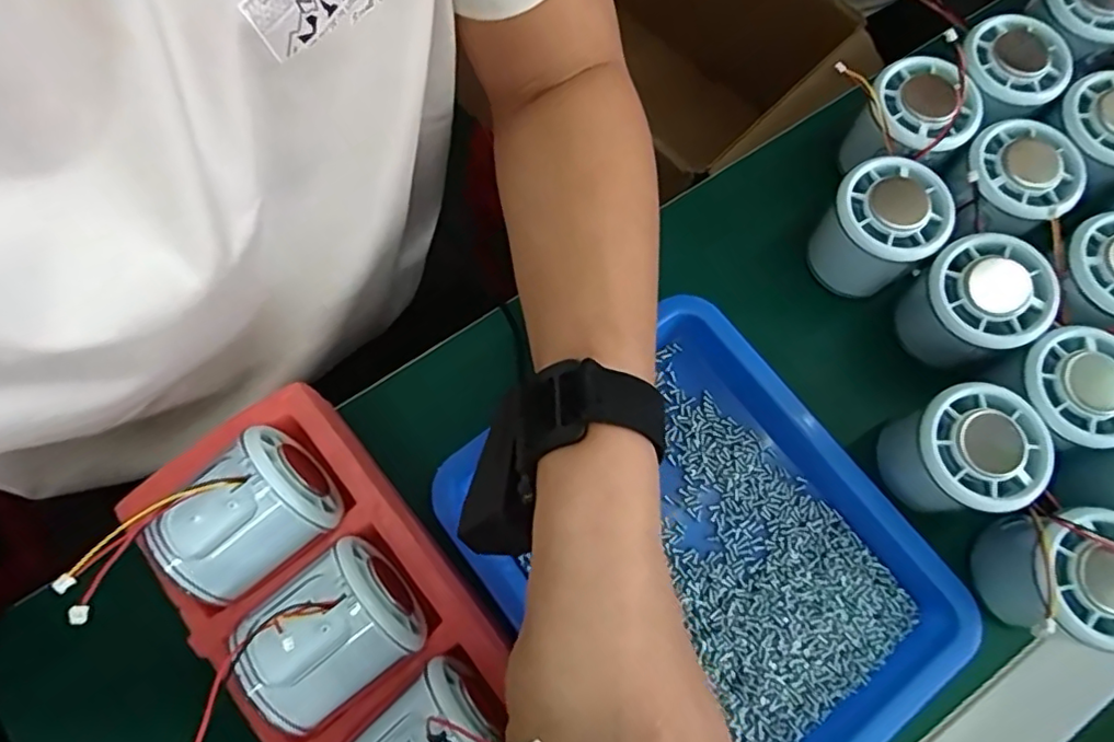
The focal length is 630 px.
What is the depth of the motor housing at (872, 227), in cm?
33.7
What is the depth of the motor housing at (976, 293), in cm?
31.9
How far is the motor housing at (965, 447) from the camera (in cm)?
30.0
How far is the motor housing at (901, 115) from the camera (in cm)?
35.4
